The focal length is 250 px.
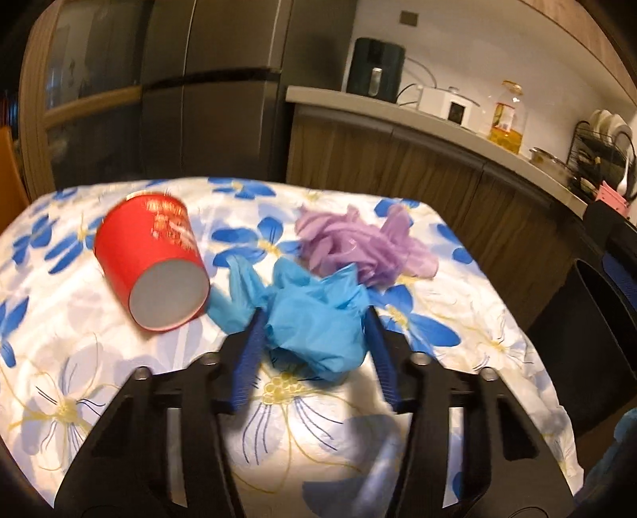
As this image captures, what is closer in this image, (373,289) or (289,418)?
(289,418)

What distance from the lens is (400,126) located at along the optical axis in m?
0.595

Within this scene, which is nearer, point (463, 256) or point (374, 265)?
point (374, 265)

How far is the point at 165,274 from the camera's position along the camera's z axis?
0.338ft

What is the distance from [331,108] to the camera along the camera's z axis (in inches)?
25.11

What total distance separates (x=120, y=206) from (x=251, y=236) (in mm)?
122

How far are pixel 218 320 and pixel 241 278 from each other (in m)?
0.030

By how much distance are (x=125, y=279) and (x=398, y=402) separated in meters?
0.129

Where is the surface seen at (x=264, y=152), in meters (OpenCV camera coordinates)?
(-0.156, -0.311, 0.686)

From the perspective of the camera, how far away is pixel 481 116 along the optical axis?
2.240 ft

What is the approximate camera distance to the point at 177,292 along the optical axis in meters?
0.114

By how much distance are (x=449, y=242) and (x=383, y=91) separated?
799 mm

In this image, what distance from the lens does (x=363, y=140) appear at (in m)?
0.660

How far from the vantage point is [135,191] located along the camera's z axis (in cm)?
26.3

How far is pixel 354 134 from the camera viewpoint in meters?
0.659

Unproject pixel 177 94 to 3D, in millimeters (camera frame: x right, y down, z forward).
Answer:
(-504, -580, 633)

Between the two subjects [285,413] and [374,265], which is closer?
[285,413]
